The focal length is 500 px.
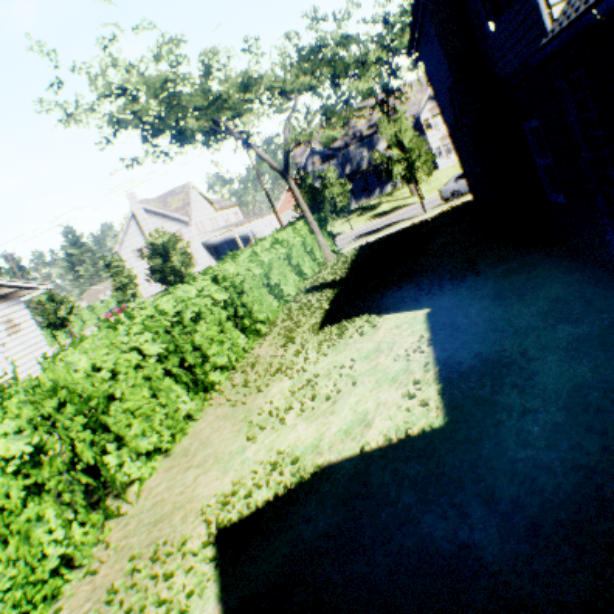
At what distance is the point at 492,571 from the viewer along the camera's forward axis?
11.4ft

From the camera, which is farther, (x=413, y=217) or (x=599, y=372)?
(x=413, y=217)

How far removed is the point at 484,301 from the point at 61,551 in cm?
720

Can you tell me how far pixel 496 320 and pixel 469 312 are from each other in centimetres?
101

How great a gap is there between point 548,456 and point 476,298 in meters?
5.09

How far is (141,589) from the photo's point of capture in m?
5.42

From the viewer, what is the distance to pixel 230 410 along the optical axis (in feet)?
31.7

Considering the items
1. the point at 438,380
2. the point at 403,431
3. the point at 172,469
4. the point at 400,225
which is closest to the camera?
the point at 403,431

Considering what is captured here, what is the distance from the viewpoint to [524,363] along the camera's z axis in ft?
19.7

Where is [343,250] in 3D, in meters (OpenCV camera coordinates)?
(2.69, -3.92, 33.94)

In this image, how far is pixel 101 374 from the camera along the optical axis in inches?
322

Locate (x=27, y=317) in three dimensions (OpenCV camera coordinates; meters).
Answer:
(-10.66, 0.36, 20.17)

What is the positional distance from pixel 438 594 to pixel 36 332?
20257 millimetres

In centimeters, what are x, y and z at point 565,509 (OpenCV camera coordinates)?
(199, 154, 367)

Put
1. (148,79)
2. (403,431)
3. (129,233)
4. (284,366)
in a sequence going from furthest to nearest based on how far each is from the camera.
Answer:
(129,233), (148,79), (284,366), (403,431)

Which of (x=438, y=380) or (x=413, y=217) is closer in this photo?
(x=438, y=380)

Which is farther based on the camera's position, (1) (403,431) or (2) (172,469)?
(2) (172,469)

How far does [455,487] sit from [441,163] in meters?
57.9

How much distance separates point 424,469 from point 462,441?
0.52m

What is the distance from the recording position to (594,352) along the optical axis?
5.41m

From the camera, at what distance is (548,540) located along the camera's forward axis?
11.5 ft

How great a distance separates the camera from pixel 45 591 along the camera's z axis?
231 inches

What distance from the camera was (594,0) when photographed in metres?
4.49
